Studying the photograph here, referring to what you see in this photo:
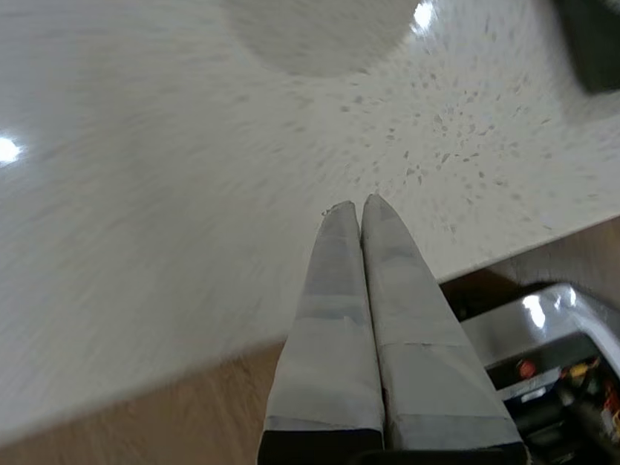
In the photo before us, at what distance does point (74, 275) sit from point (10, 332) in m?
0.040

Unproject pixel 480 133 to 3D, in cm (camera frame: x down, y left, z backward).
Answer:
(-4.7, -8.2, -23.1)

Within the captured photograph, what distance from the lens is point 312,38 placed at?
9.13 inches

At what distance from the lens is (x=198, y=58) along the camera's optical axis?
9.06 inches

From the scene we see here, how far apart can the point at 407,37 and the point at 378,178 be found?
0.229 feet

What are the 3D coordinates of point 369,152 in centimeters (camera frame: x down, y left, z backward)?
(-3.8, -2.8, -23.0)

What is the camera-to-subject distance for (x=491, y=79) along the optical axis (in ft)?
0.764

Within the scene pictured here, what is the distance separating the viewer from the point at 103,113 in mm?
228

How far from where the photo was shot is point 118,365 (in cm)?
22.2

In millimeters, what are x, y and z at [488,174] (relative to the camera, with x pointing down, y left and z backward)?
(-28, -85, -229)

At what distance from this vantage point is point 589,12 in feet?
0.744

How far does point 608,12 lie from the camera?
8.98 inches

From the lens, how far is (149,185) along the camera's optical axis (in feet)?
0.744

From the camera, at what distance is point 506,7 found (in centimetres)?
23.5

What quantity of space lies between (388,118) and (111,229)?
0.141 m

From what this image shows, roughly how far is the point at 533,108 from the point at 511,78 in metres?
0.018

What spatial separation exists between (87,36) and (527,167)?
21.7 cm

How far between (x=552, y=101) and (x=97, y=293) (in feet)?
0.772
